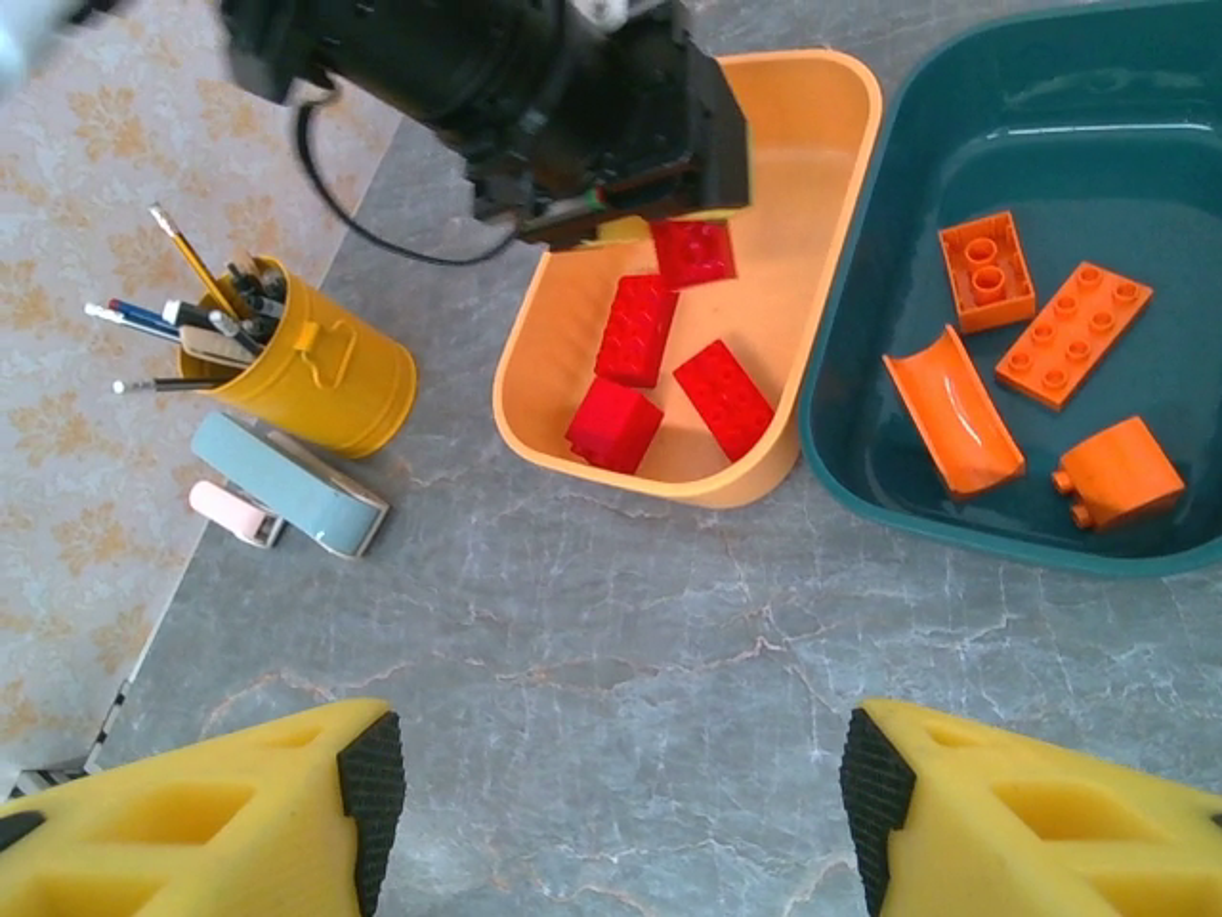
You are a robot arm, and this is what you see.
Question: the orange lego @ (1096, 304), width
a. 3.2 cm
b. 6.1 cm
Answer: a.

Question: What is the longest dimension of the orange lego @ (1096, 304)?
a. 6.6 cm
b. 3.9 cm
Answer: a.

